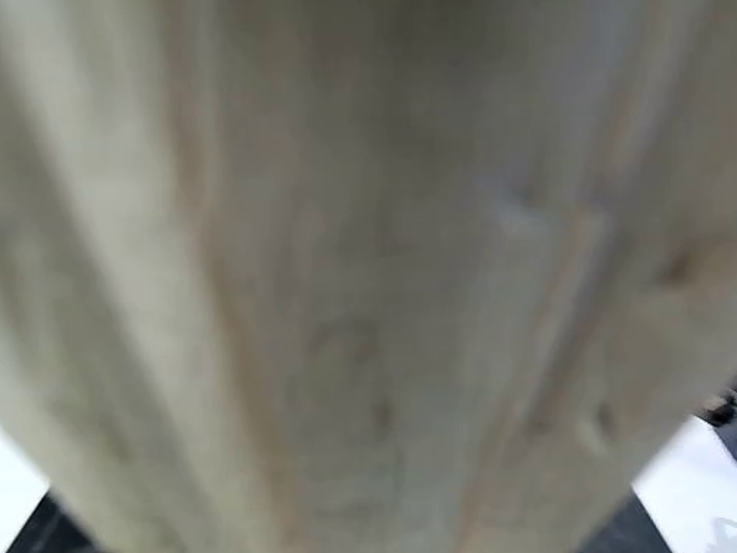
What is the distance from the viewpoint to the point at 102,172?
0.07m

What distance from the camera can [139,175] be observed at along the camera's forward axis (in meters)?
0.07

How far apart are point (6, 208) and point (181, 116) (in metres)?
0.03

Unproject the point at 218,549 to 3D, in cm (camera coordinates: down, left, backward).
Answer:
(3.7, 2.0, -5.7)

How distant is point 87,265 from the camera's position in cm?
6.9

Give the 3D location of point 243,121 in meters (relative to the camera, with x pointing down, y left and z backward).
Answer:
(-0.018, 0.015, -0.053)

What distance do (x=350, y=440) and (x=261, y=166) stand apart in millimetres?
34

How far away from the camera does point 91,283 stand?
2.71 inches

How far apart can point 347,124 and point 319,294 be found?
2.0 cm

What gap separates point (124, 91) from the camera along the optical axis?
0.219 feet

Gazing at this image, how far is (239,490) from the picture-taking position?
5.4cm

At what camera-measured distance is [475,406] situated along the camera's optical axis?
0.05 m

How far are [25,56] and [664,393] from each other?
0.10m

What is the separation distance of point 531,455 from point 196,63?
7.2 centimetres

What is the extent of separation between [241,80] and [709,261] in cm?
5.7

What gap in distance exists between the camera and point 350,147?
5.3 centimetres

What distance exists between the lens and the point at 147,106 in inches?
2.72

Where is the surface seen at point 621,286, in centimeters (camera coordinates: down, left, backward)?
(0.1, -2.9, -5.2)
